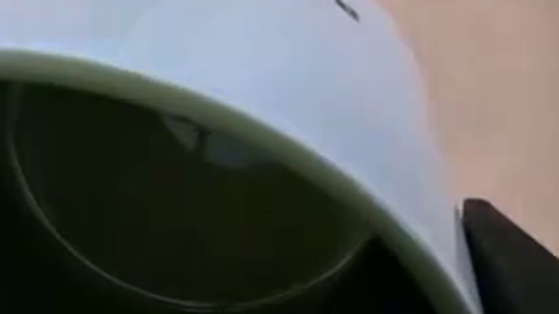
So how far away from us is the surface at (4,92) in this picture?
0.133 m
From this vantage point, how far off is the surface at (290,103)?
0.065 m
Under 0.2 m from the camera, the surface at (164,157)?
Yep
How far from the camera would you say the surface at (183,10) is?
0.073 m
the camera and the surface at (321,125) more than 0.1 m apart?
Nope
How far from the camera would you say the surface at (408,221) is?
0.064 m
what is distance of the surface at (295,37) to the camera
0.080 m
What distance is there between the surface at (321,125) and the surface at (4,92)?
0.089 m
